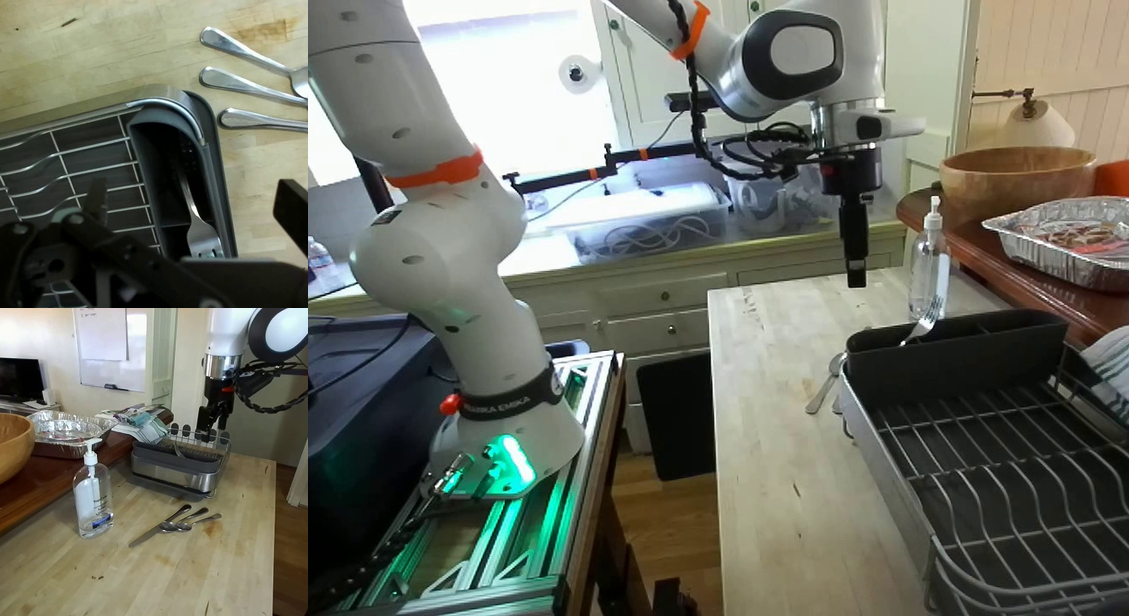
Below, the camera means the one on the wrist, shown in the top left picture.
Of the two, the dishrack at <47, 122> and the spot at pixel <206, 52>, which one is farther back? The spot at pixel <206, 52> is further away.
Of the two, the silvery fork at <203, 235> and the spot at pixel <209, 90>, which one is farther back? The spot at pixel <209, 90> is further away.
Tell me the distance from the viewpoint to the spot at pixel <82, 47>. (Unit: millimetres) Depth: 374 millimetres.
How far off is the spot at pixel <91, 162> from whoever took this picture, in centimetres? Close to 38.2 centimetres.
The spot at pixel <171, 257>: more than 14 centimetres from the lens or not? Yes
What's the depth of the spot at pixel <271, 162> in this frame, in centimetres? It's about 41.2 centimetres away.
